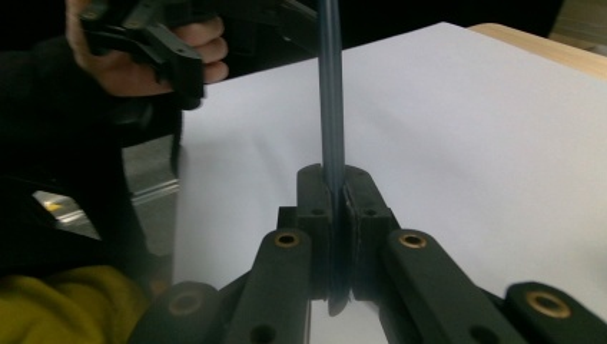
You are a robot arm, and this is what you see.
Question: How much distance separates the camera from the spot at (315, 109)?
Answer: 16.4 in.

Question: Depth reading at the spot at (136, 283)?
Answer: 14.6 in.

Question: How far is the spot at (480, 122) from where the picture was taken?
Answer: 13.3 in.

